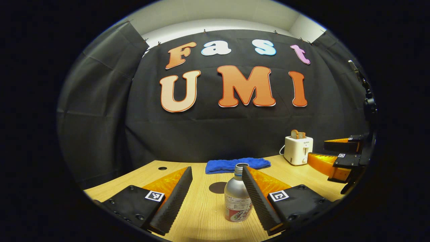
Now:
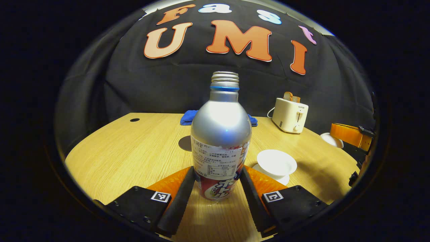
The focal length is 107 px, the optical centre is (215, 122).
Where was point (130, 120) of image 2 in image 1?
[158, 168]
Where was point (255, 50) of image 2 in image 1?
[260, 97]
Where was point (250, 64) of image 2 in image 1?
[257, 112]
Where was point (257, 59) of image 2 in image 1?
[263, 105]
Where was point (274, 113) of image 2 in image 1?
[285, 151]
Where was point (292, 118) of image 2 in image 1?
[300, 153]
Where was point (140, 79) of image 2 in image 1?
[162, 131]
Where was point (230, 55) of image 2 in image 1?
[239, 107]
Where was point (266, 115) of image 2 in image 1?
[279, 153]
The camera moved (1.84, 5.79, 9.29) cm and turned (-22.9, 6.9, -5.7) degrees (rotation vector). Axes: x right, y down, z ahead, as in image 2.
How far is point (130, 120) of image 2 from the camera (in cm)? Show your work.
Same point in image 1: (158, 168)
Lens distortion: too large to triangulate
Depth ≈ 38.9 cm
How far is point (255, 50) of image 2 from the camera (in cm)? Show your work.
Same point in image 1: (260, 97)
Lens distortion: too large to triangulate
Depth ≈ 40.5 cm
